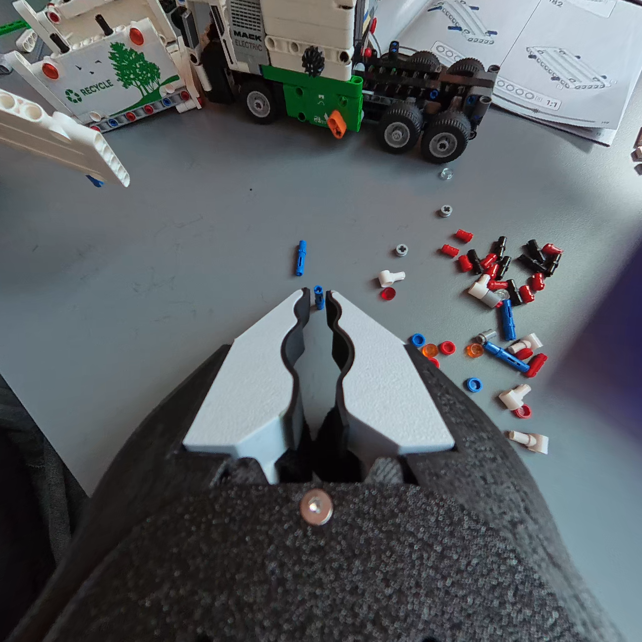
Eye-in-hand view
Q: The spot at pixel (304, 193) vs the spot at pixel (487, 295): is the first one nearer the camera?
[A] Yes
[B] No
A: [B]
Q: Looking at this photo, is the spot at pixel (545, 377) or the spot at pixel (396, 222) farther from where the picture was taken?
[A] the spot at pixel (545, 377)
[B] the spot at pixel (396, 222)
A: [B]
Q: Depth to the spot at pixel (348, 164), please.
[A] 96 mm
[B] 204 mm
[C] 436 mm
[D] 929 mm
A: [B]
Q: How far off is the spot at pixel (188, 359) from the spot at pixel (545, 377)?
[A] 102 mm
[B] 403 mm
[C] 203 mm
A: [C]
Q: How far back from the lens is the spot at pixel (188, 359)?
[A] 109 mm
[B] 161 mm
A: [B]
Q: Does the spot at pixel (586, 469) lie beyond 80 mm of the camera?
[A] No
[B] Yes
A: [B]
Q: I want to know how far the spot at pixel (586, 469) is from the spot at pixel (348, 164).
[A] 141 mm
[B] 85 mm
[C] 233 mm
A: [C]
